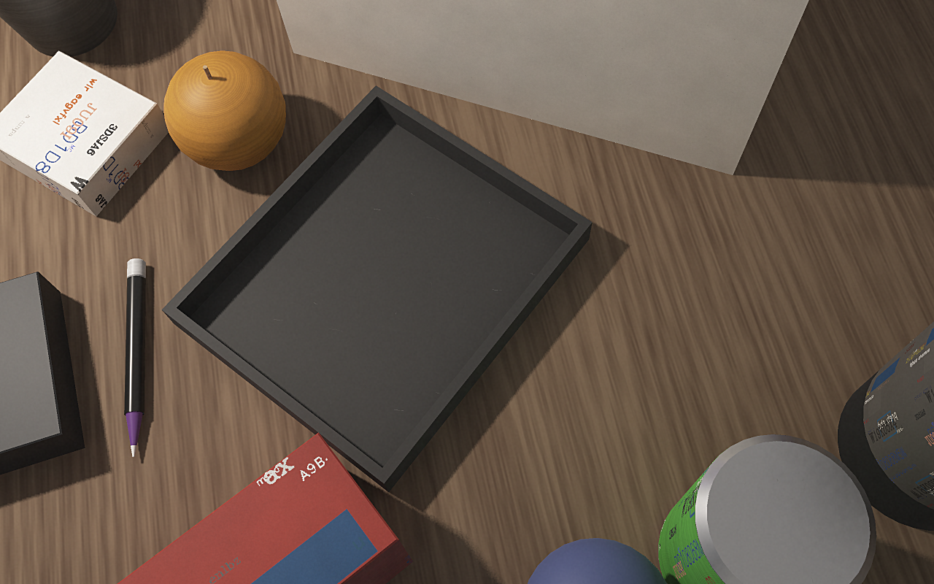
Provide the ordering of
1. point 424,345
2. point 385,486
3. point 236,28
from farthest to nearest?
point 236,28 > point 424,345 > point 385,486

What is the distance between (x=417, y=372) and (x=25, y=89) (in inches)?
12.20

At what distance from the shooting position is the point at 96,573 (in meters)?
0.491

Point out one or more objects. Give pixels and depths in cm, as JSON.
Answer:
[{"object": "pen", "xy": [135, 349], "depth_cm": 53.1}]

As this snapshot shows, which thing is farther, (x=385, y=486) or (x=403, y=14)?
(x=403, y=14)

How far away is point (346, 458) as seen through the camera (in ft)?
1.661

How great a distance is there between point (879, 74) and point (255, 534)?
47.7cm

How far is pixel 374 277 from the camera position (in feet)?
1.810

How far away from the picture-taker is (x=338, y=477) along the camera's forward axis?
433 millimetres

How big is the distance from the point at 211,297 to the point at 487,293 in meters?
0.163

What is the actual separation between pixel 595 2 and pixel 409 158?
16.0 cm

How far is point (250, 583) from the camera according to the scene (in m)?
0.415

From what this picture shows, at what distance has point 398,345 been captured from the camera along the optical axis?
0.533 meters

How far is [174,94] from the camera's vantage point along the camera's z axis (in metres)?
0.540

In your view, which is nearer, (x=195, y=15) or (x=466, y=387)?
(x=466, y=387)

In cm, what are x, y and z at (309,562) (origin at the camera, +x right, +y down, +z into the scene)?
(-7.1, 12.2, 41.7)

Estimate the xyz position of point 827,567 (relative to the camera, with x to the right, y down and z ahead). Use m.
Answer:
(0.145, 0.111, 0.373)

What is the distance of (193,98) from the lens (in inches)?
21.01
